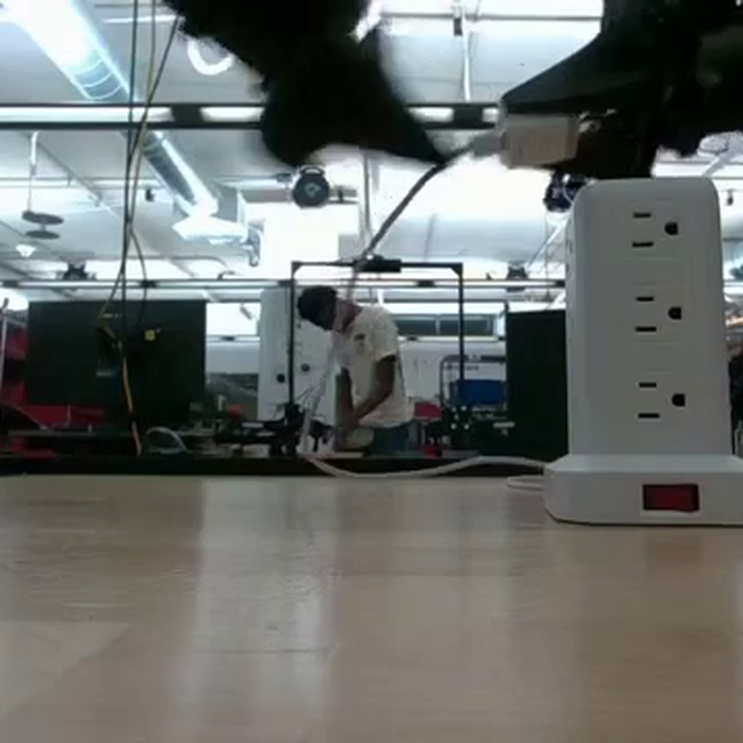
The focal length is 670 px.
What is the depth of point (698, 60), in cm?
34.5
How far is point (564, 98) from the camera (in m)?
0.345
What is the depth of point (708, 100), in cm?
34.8
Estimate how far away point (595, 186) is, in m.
0.458
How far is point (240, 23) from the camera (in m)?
0.303
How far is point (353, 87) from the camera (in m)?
0.259
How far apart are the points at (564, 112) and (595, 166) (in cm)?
4.3
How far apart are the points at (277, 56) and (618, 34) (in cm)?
17.5
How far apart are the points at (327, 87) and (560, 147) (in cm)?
17.1
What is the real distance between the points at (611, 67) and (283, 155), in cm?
18.9
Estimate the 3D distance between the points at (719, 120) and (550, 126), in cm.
8.9
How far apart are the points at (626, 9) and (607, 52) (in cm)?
2.2
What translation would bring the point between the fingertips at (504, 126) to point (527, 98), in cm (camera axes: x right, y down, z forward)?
0.9, -0.9, -1.7
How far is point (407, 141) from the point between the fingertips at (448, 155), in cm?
2.9
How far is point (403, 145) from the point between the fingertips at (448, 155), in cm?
3.0
